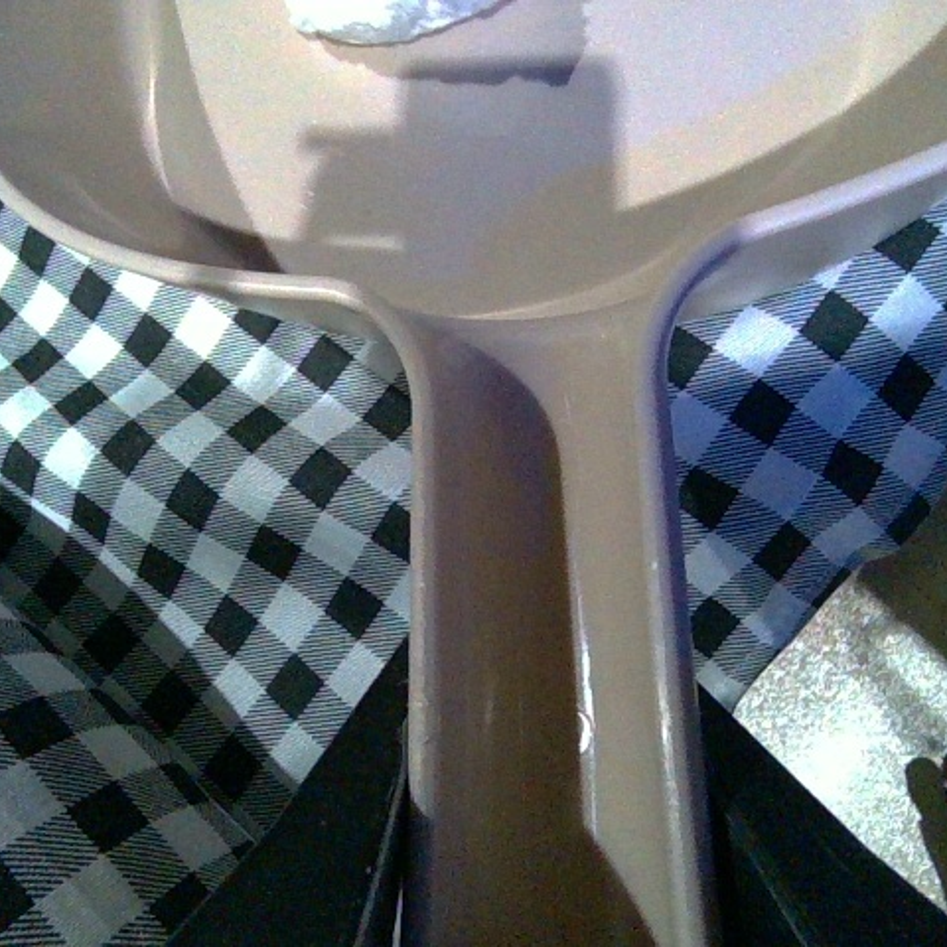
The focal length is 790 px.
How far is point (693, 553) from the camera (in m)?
0.15
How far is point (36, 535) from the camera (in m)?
0.18
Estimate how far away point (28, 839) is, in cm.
12.1
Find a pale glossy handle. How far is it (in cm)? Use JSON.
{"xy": [557, 833], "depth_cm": 7.8}
